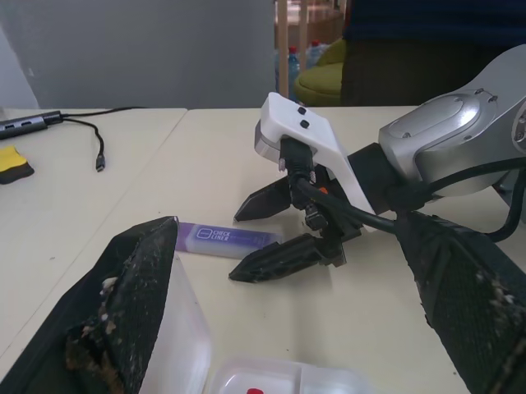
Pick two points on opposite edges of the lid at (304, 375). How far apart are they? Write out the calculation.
True size: about 8.2 cm
Endpoints: (215, 375), (357, 375)
Apparent size = 357 - 215 = 142 px
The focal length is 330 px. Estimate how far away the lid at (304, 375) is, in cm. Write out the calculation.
Distance = focal length * true size / apparent size = 330 * 8.2 / 142 = 19.1 cm
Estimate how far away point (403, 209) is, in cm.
20.4
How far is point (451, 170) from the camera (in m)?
0.191
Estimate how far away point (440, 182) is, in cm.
19.1
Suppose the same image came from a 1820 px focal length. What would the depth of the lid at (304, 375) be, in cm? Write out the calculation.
Distance = focal length * true size / apparent size = 1820 * 8.2 / 142 = 105.1 cm
